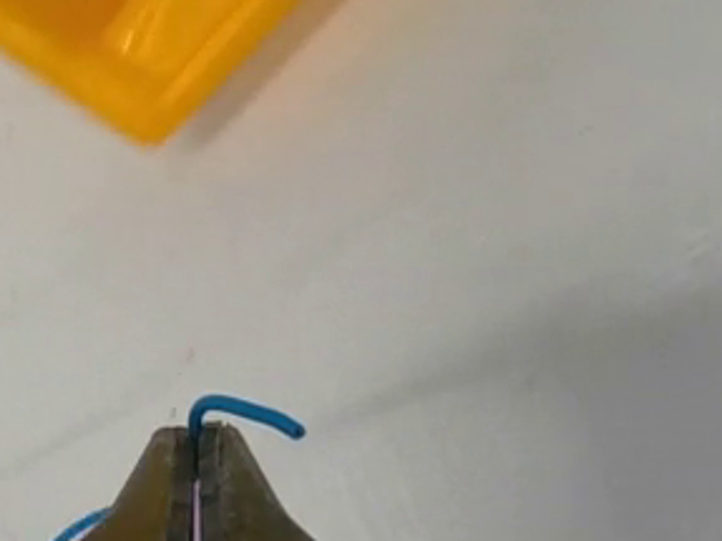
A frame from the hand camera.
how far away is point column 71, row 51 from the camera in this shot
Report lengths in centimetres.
24.5 cm
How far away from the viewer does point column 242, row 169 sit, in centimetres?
28.9 cm
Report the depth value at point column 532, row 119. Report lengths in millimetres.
257 mm
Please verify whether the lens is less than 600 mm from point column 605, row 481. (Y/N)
Y
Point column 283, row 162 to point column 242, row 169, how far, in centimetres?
1.2 cm
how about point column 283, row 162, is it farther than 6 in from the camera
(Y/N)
Y
